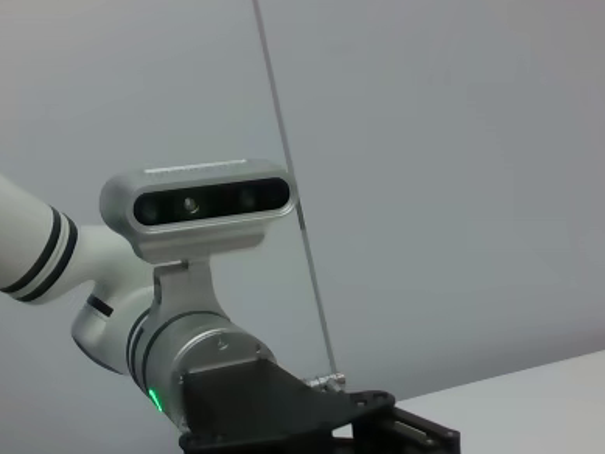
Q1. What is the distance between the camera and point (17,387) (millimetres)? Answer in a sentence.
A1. Along the camera's viewing axis, point (17,387) is 863 millimetres out.

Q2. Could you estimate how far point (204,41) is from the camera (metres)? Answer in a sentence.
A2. From the viewpoint of this photo, point (204,41) is 0.868 metres away.

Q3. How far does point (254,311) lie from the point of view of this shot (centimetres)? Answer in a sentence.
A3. From the lens, point (254,311) is about 90.1 centimetres away.

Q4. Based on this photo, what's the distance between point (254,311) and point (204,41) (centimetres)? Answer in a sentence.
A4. The actual distance between point (254,311) and point (204,41) is close to 25.8 centimetres.

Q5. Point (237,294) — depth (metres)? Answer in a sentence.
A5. Point (237,294) lies at roughly 0.898 metres from the camera.

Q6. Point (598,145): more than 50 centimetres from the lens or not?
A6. Yep.

